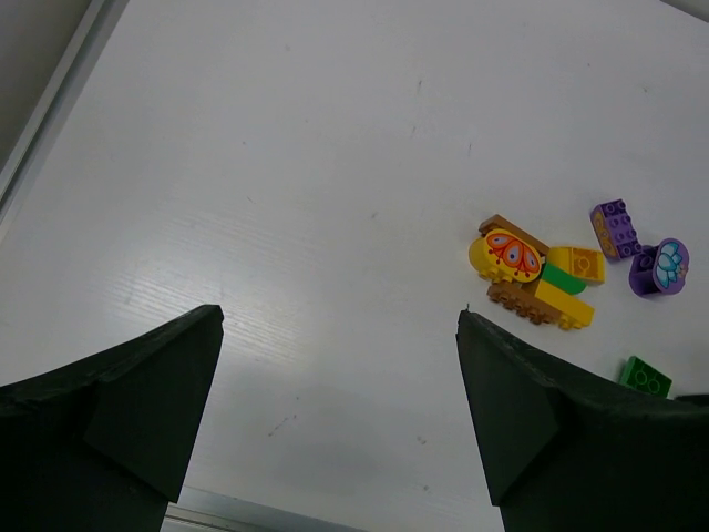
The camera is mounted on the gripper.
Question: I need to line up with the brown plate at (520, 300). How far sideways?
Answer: 160 mm right

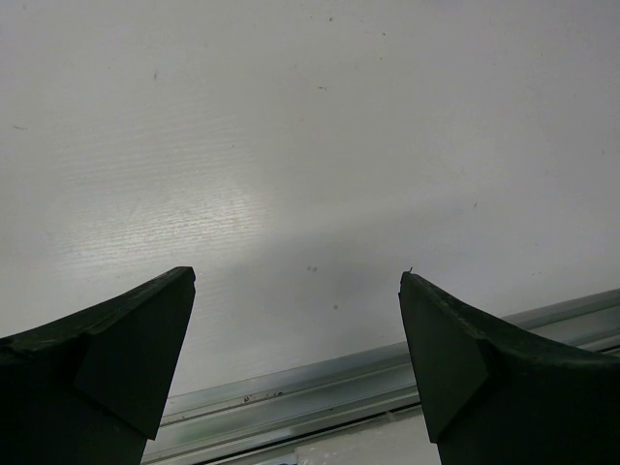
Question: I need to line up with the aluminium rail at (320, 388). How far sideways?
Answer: 15 mm right

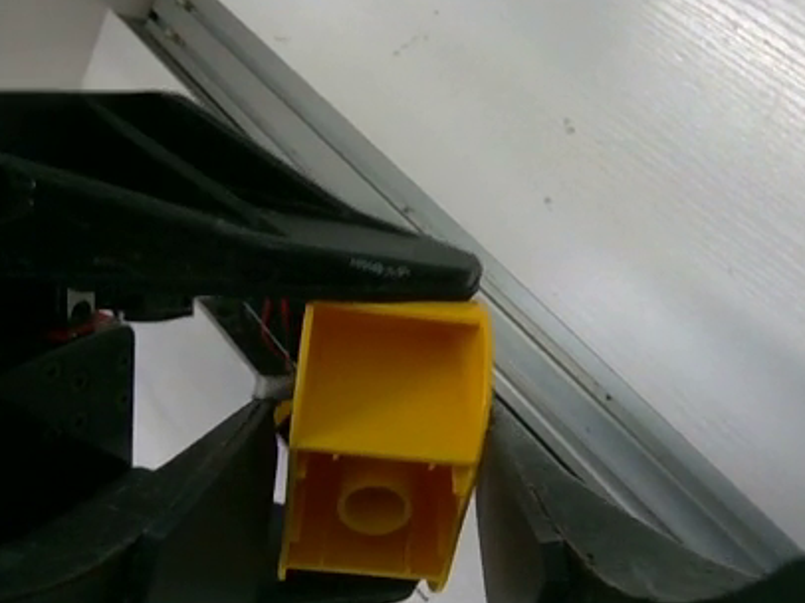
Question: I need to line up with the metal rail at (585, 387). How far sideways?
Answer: 102 mm right

